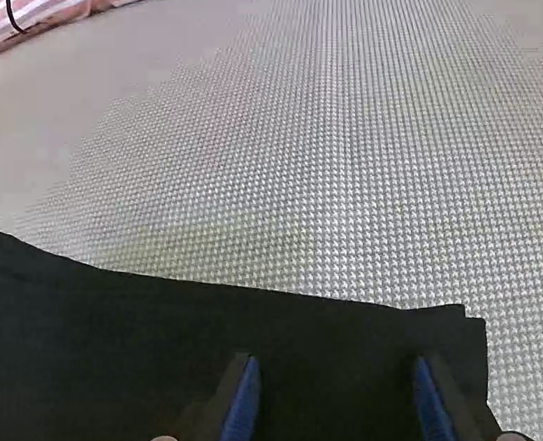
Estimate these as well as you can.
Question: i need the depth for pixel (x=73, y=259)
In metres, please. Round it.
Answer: 0.20

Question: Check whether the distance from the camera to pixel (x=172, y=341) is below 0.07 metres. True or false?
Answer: false

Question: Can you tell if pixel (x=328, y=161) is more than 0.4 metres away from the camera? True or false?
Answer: false

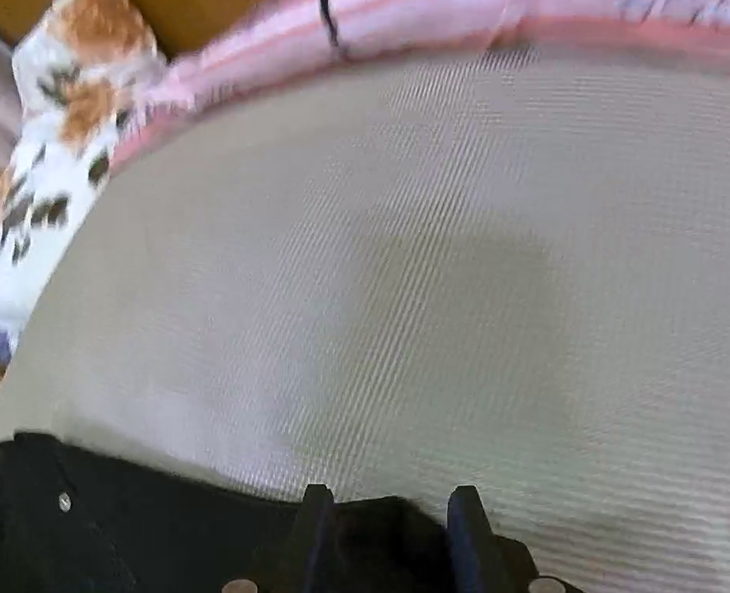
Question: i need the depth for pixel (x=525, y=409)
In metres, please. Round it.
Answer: 0.15

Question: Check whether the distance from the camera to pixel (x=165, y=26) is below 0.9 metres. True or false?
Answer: true

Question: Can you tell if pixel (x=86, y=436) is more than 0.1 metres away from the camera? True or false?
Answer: true

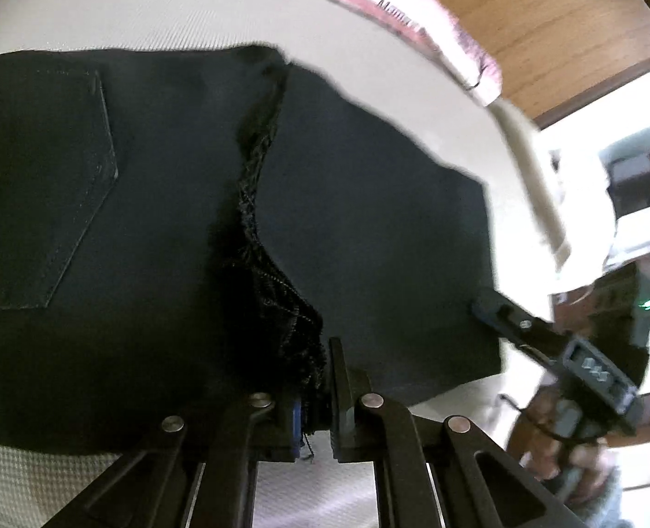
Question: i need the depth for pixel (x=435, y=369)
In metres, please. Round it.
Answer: 0.18

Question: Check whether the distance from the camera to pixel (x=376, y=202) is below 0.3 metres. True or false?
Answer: true

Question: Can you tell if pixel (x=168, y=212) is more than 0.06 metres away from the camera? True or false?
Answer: true

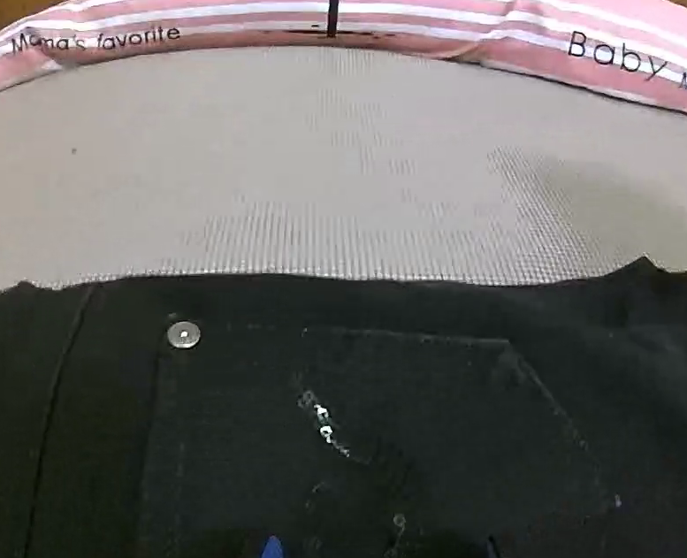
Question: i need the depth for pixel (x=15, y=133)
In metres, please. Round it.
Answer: 0.34

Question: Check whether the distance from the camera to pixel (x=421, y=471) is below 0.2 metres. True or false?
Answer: true

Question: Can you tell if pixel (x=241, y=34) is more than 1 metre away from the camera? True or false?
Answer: false

